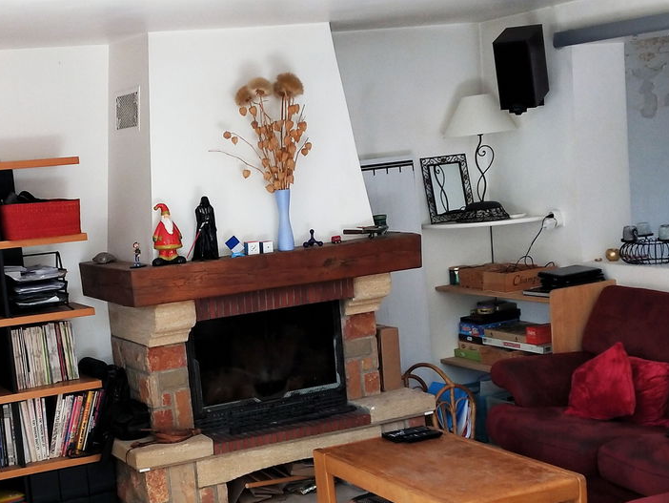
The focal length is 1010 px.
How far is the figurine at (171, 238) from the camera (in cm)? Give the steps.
Edges: (161, 203), (169, 264)
Physical size across the view ~ 28.7 cm
Apparent size = sqrt((169 - 161)**2 + (264 - 203)**2) = 62 px
Distance = focal length * physical size / apparent size = 1010 * 28.7 / 62 = 467.5 cm
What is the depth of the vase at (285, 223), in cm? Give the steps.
Edges: (282, 189), (285, 251)
Physical size across the view ~ 32.0 cm
Apparent size = sqrt((285 - 282)**2 + (251 - 189)**2) = 62 px
Distance = focal length * physical size / apparent size = 1010 * 32.0 / 62 = 521.3 cm
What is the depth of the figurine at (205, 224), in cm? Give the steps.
Edges: (201, 197), (205, 260)
Physical size across the view ~ 30.2 cm
Apparent size = sqrt((205 - 201)**2 + (260 - 197)**2) = 63 px
Distance = focal length * physical size / apparent size = 1010 * 30.2 / 63 = 484.2 cm
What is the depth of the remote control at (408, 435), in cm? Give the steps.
Edges: (383, 439), (442, 431)
Physical size across the view ~ 29.2 cm
Apparent size = sqrt((442 - 383)**2 + (439 - 431)**2) = 60 px
Distance = focal length * physical size / apparent size = 1010 * 29.2 / 60 = 491.5 cm
